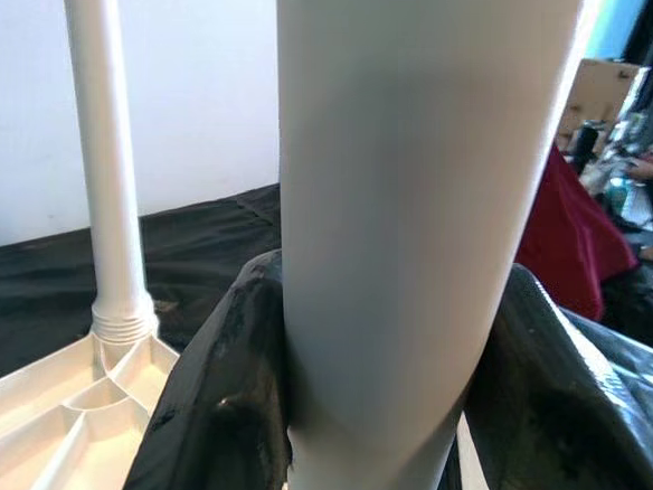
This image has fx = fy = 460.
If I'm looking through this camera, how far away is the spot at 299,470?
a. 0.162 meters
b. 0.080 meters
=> b. 0.080 meters
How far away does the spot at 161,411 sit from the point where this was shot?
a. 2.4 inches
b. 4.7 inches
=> a. 2.4 inches
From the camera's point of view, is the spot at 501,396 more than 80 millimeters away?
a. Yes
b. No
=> b. No
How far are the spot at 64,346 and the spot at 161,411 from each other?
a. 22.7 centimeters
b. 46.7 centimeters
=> b. 46.7 centimeters
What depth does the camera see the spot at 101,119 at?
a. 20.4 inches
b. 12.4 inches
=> b. 12.4 inches
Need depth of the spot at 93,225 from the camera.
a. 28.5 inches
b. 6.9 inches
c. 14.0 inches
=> c. 14.0 inches
